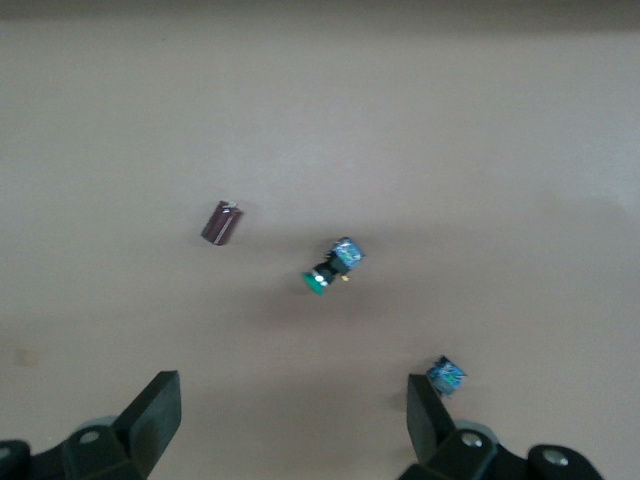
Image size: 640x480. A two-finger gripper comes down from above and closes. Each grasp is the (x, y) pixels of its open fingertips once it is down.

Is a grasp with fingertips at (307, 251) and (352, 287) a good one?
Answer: Yes

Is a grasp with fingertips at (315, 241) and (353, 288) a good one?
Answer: Yes

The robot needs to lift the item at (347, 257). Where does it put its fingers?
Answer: [[318, 250], [349, 281]]

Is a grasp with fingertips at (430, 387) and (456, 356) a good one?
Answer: Yes

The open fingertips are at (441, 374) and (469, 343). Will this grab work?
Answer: No

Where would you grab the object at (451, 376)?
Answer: [[428, 385], [461, 358]]

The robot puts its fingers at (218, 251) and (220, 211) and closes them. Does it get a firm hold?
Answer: No

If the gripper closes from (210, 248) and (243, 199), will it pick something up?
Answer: Yes

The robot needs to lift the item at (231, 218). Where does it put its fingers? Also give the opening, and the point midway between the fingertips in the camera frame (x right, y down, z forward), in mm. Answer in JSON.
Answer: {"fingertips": [[206, 212], [242, 232]], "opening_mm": 52, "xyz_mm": [-126, -25, 498]}

